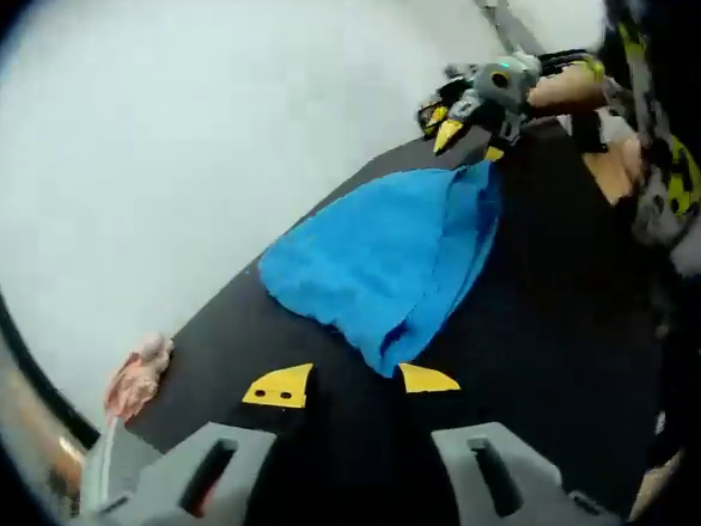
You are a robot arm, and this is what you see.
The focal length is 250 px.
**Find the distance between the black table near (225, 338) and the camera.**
The camera is 0.301 m from the black table near (225, 338).

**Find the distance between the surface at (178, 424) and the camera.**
The camera is 0.180 m from the surface at (178, 424).

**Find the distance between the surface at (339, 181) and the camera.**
The camera is 0.847 m from the surface at (339, 181).

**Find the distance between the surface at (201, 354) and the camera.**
The camera is 0.303 m from the surface at (201, 354).

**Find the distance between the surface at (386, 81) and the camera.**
The camera is 1.062 m from the surface at (386, 81).

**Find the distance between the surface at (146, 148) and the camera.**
The camera is 0.429 m from the surface at (146, 148).

